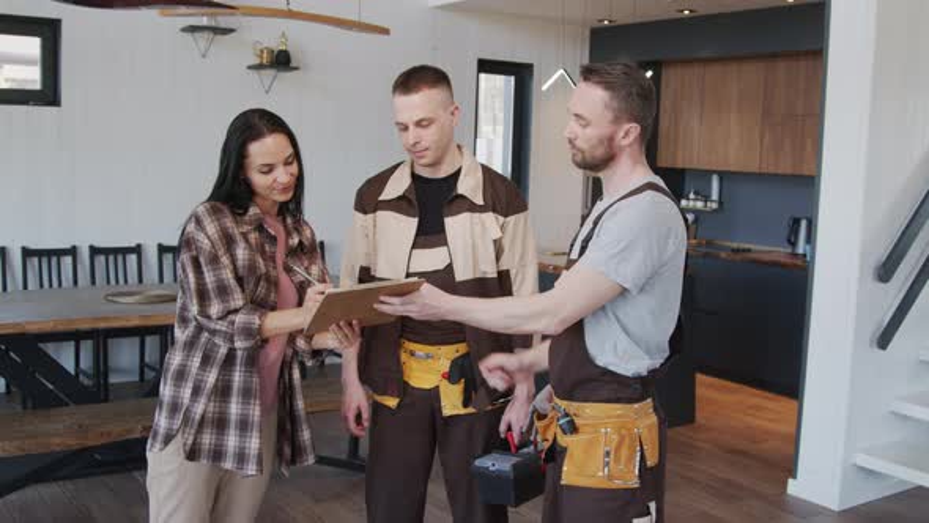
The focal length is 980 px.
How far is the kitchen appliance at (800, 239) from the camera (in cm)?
708.6
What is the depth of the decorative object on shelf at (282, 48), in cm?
643.0
